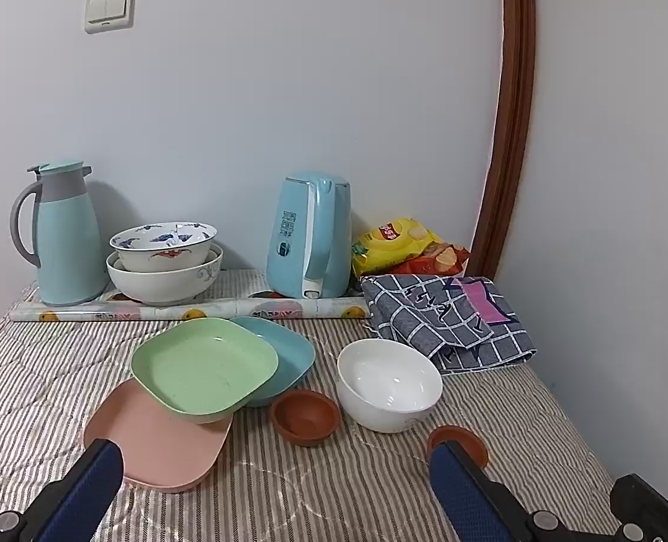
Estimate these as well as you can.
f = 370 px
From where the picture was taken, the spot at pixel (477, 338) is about 21.2 inches away.
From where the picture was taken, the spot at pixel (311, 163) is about 26.7 inches away.
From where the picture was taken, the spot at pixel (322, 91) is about 24.8 inches away.
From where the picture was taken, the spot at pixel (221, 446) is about 11.5 inches away.
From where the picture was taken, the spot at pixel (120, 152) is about 22.2 inches away.
